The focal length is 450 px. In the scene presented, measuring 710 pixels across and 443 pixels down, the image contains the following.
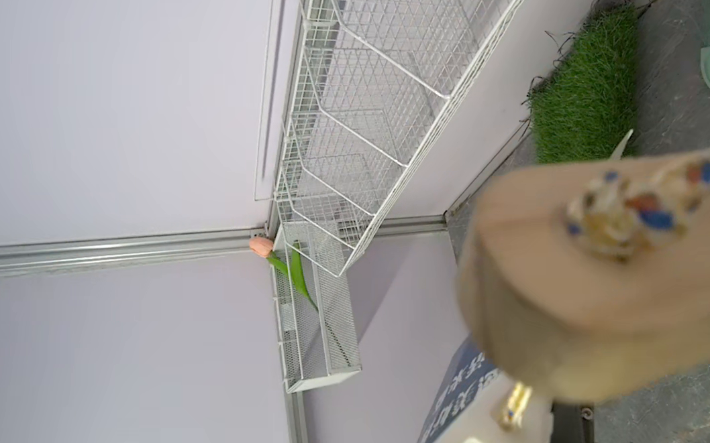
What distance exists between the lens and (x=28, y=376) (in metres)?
0.834

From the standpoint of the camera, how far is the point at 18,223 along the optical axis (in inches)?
31.42

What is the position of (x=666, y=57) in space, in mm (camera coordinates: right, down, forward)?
(360, -179, 469)

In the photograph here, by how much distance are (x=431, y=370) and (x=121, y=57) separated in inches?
29.14

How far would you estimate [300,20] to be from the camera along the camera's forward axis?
18.65 inches

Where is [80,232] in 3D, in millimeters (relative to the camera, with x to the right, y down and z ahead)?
(-444, 20, 862)

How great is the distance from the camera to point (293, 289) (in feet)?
3.027

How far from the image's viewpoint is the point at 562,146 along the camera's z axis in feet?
1.914

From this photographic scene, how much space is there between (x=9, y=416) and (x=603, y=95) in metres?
0.977

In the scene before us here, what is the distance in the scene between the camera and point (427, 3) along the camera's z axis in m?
0.469

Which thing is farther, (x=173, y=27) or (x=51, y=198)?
(x=51, y=198)

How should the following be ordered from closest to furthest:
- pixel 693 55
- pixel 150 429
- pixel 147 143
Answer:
pixel 693 55
pixel 147 143
pixel 150 429

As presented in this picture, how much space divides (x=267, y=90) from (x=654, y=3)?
0.465m

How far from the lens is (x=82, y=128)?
600 millimetres

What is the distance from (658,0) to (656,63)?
0.066 metres

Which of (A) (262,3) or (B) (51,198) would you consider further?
(B) (51,198)

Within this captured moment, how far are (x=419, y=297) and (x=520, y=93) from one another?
0.506m

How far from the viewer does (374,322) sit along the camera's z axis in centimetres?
96.5

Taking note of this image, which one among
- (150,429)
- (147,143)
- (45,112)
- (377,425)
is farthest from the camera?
(377,425)

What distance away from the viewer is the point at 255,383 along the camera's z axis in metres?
0.884

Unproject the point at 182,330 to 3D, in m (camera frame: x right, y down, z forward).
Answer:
(-0.303, 0.188, 0.900)

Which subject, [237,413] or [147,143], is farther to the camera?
[237,413]

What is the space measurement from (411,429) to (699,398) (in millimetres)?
562
